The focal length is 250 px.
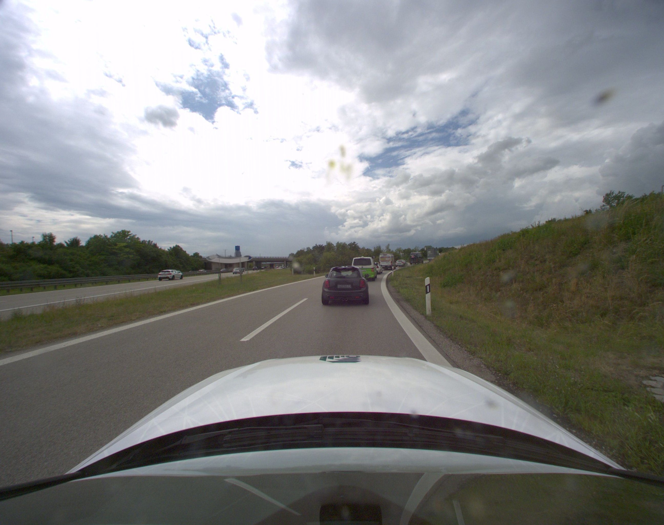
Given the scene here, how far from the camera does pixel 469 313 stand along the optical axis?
773cm

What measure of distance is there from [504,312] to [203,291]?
602 inches

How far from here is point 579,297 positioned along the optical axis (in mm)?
6520

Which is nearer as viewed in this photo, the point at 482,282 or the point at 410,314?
the point at 410,314

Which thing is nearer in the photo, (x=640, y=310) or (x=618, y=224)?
(x=640, y=310)

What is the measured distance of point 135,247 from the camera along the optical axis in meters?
62.8

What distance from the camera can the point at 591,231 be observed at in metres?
8.88

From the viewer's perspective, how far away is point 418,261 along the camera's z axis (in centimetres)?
5918

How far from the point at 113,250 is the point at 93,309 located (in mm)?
67180

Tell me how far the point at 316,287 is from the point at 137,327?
10.5 meters

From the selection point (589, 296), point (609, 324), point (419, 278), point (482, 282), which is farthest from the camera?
point (419, 278)

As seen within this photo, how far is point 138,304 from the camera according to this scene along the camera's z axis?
10.5 metres

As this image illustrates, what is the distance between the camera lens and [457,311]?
7.38m

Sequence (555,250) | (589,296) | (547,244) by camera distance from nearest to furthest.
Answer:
1. (589,296)
2. (555,250)
3. (547,244)

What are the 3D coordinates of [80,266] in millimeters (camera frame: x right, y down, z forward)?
(-49203, 1104, 47618)

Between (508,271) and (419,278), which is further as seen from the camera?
(419,278)

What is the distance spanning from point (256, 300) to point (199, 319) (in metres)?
3.72

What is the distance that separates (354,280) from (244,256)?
55.5 ft

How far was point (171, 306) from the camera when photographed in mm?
9458

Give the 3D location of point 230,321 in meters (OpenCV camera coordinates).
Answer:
(-2.89, 1.62, 6.80)

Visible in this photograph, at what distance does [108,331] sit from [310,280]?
54.8ft

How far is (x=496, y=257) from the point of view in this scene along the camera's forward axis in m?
13.8

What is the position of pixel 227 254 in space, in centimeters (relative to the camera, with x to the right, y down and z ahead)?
(-997, -62, 2277)
